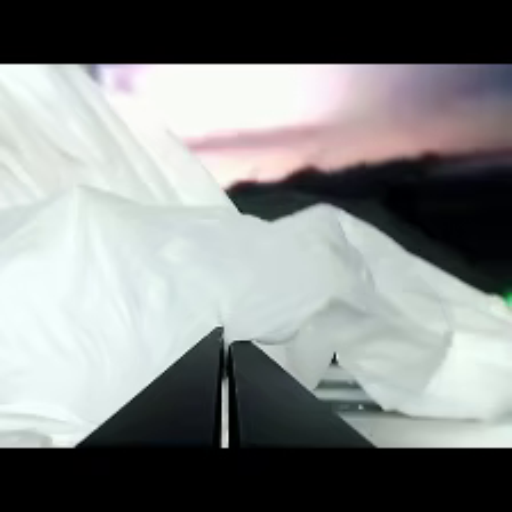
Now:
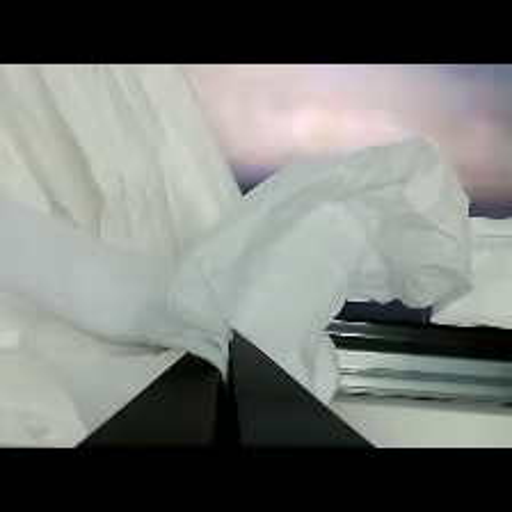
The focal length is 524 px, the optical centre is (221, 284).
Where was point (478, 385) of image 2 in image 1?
out of view
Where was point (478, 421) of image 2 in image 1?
out of view
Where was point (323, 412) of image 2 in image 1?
on the gripper
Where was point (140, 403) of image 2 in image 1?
on the gripper
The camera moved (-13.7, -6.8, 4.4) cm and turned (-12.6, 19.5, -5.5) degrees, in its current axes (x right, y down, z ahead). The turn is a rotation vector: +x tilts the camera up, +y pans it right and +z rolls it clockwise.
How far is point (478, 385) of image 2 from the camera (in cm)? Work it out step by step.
Match in image 1: out of view, so can't triangulate
Depth ≈ 42.8 cm
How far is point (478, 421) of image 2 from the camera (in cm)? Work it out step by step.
Match in image 1: out of view, so can't triangulate
Depth ≈ 43.1 cm
